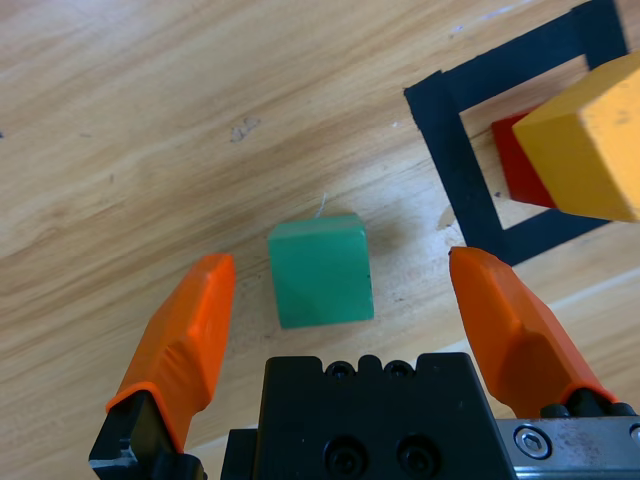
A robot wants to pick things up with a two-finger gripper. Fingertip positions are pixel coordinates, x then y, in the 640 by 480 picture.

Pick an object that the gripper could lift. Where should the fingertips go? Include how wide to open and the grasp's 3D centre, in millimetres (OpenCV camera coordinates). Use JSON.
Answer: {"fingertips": [[258, 270], [387, 254]], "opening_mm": 63, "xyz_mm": [2, 10, 191]}

